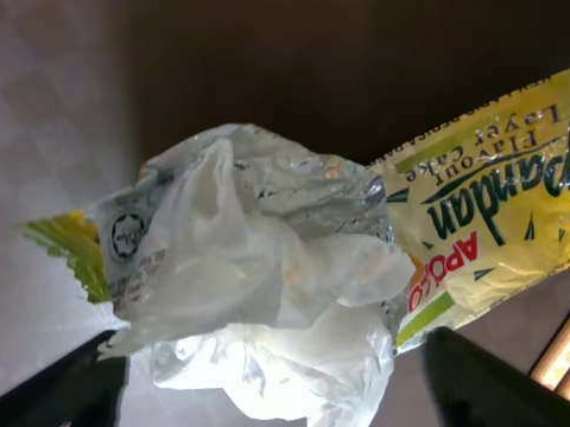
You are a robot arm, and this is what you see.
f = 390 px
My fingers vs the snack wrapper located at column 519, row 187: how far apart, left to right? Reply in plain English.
In the left-right direction, the snack wrapper located at column 519, row 187 is displaced from the claw by 6.8 centimeters right.

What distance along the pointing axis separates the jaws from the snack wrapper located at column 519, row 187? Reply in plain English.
The approach-axis offset between the TCP and the snack wrapper located at column 519, row 187 is 2.7 centimeters.

